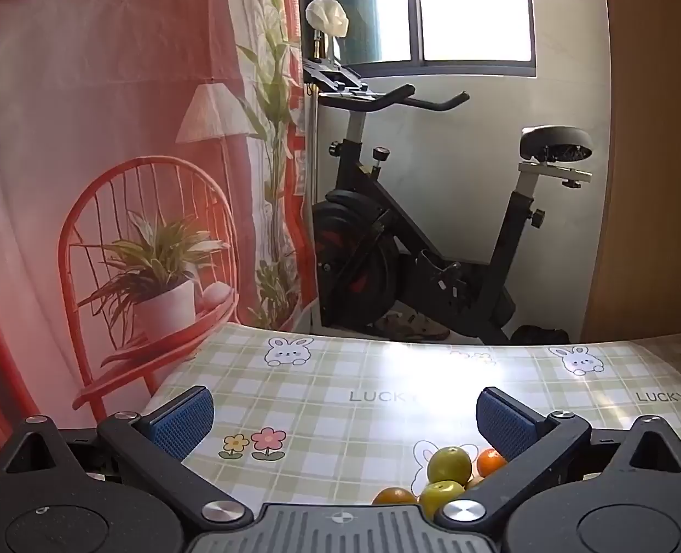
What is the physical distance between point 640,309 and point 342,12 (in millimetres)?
1530

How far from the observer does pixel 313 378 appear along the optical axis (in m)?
0.557

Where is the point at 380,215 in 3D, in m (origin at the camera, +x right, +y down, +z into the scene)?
(0.126, -0.191, 1.282)

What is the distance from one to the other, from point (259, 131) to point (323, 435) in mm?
746

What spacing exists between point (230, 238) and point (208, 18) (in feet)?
1.606

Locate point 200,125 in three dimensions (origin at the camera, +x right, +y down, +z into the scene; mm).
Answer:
(-274, -299, 739)

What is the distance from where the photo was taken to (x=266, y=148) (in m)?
0.988

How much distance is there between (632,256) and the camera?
0.609m

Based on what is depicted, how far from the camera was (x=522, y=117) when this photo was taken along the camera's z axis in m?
1.168

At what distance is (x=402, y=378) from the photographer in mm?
545

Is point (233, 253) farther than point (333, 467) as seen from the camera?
Yes

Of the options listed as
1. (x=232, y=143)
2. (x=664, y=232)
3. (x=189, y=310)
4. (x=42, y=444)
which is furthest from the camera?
(x=232, y=143)

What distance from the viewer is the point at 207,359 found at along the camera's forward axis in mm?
605

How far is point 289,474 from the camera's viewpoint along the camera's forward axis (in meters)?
0.397

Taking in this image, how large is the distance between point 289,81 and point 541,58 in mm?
784

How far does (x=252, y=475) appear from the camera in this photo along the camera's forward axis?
395 millimetres

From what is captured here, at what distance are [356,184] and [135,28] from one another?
0.868 metres

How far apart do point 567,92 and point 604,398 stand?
1012 mm

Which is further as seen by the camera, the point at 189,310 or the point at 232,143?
the point at 232,143

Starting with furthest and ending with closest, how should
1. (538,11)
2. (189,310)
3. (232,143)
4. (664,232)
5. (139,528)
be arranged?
1. (538,11)
2. (232,143)
3. (189,310)
4. (664,232)
5. (139,528)

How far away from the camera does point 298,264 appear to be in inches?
50.64

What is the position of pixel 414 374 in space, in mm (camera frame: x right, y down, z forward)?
(102, 135, 554)

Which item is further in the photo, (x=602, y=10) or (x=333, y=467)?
(x=602, y=10)
